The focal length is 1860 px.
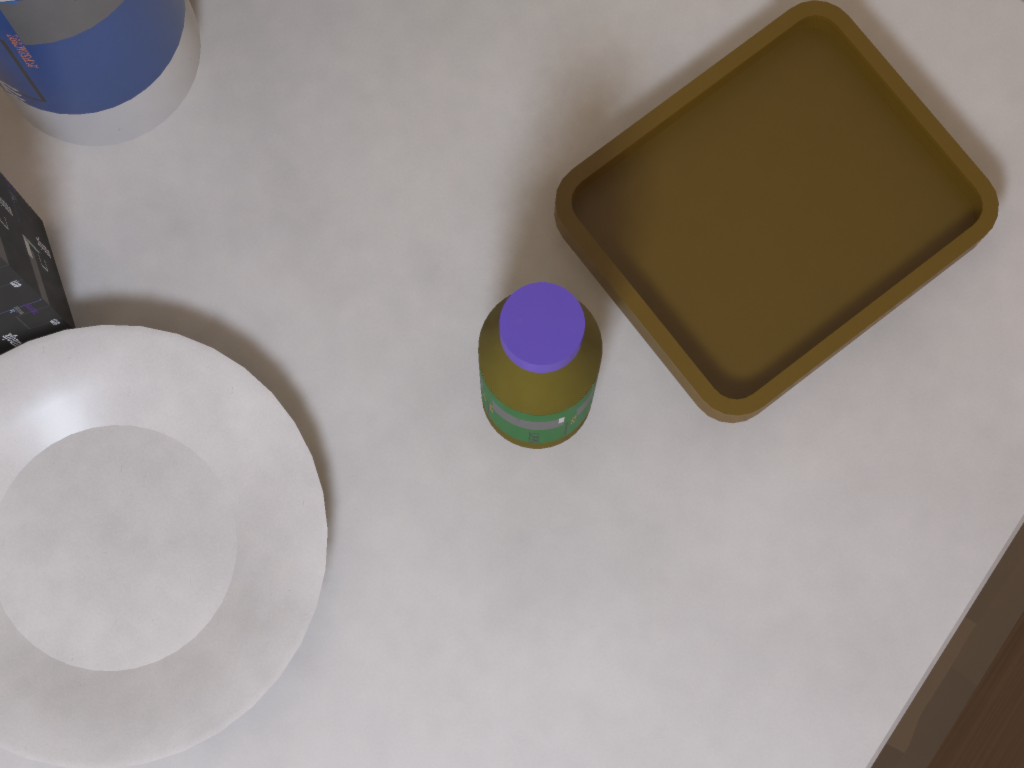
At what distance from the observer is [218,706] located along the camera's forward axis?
28.91 inches

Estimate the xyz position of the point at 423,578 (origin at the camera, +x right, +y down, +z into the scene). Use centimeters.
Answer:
(-3.6, 8.0, 76.3)

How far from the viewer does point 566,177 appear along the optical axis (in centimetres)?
77.9

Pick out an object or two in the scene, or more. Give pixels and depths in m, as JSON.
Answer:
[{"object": "plate", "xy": [145, 545], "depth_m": 0.761}]

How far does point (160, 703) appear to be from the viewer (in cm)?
74.1

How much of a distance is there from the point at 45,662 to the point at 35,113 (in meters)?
0.225

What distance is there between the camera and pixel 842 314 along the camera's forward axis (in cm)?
78.2

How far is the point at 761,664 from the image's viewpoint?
2.480 feet

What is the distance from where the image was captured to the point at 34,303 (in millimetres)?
726

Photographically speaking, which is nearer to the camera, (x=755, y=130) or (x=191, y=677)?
(x=191, y=677)

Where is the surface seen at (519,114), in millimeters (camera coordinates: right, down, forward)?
(3, -116, 803)

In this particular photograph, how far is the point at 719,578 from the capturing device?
0.763m

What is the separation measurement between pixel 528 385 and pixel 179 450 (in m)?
0.174

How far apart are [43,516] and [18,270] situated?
0.121 metres

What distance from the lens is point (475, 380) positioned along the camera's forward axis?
2.557ft

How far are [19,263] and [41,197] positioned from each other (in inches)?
4.09
